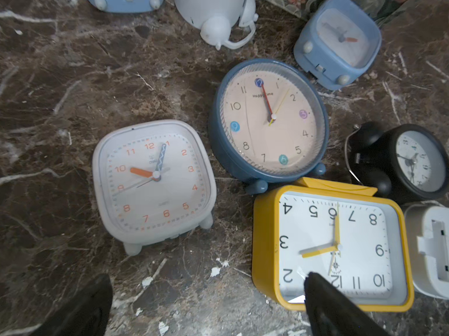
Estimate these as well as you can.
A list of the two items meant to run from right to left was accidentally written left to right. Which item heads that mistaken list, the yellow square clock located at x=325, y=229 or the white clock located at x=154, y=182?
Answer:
The white clock.
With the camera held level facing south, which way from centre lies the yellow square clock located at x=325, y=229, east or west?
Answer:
West.
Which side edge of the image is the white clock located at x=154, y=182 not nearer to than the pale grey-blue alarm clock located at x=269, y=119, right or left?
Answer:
Right.
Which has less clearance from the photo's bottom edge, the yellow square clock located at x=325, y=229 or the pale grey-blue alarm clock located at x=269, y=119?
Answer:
The yellow square clock.
